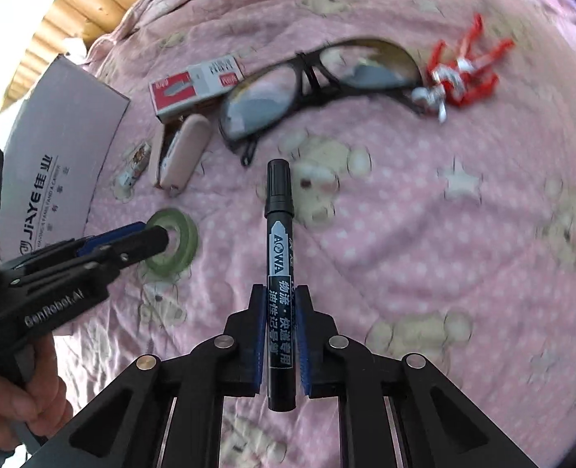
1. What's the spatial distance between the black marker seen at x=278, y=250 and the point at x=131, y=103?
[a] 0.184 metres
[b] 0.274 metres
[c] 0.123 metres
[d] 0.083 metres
[b]
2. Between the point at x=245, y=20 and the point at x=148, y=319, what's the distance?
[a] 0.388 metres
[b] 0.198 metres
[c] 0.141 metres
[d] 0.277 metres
[d]
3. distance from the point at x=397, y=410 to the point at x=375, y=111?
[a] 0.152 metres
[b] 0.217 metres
[a]
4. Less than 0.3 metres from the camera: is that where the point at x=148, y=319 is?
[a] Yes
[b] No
[a]
